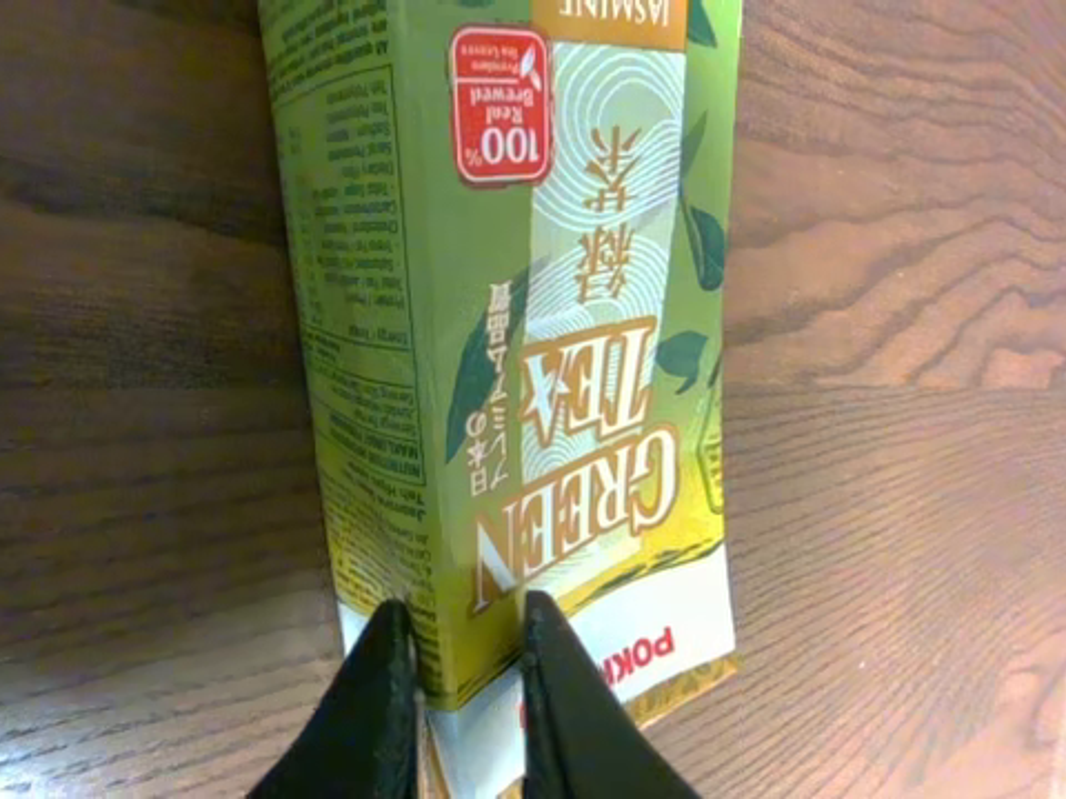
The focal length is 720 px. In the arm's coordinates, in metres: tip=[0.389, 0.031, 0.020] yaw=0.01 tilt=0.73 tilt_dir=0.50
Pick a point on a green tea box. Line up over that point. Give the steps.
Green tea box: pixel (523, 334)
Spot straight below the gripper: (449, 660)
Gap right in the image ~ 0.009 m
Gap up in the image ~ 0.043 m
Image right, in the arm's axes = (cos(yaw), sin(yaw)) = (cos(0.01), sin(0.01)) = (1.000, 0.010)
Image up, in the arm's axes = (-sin(yaw), cos(yaw)) = (-0.010, 1.000)
Move = gap right * image right + gap up * image up = 0.009 * (1.000, 0.010) + 0.043 * (-0.010, 1.000) = (0.009, 0.043) m
Goal = tip + move = (0.389, 0.031) + (0.009, 0.043) = (0.398, 0.074) m
Length of the move = sqrt(0.009**2 + 0.043**2) = 0.044 m
Lined up before the move (within 0.02 m)? 0.044 >= 0.02, so no
